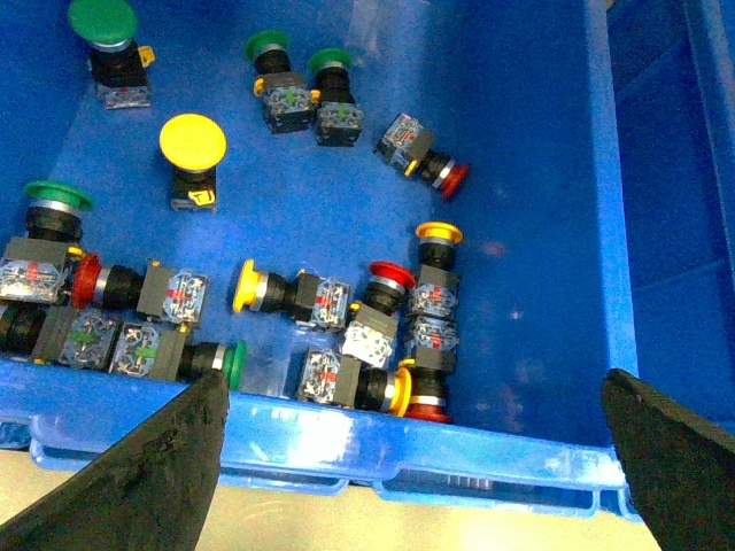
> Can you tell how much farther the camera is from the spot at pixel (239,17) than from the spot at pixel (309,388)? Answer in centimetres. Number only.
11.5
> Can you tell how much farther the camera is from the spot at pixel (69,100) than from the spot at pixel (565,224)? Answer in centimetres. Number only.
6.7
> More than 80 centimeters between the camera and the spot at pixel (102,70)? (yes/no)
No.
